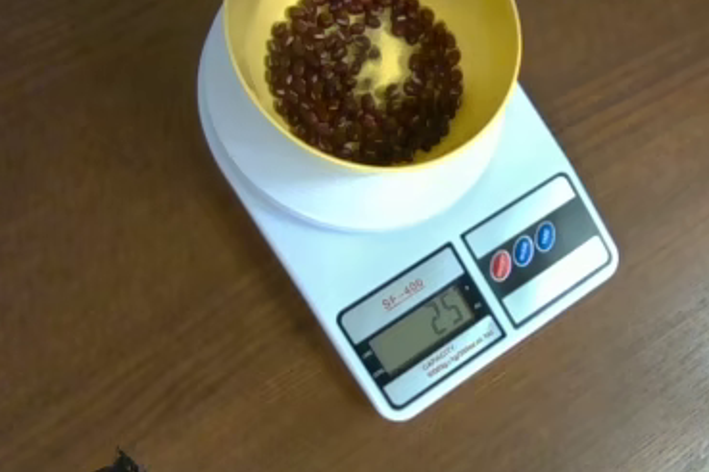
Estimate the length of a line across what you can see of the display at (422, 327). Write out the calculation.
Actual size ≈ 5.2 cm
Edges: (377, 358), (465, 300)
Size in the image = √((465 − 377)² + (358 − 300)²) = 105 px
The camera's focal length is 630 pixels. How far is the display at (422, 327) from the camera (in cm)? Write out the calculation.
Depth = focal length × actual size ÷ size in the image = 630 × 5.2 ÷ 105 = 31.2 cm
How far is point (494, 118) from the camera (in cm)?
25.8
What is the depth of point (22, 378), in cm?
28.4
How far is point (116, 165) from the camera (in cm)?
30.3
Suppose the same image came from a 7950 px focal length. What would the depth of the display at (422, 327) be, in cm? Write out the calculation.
Depth = focal length × actual size ÷ size in the image = 7950 × 5.2 ÷ 105 = 393.7 cm
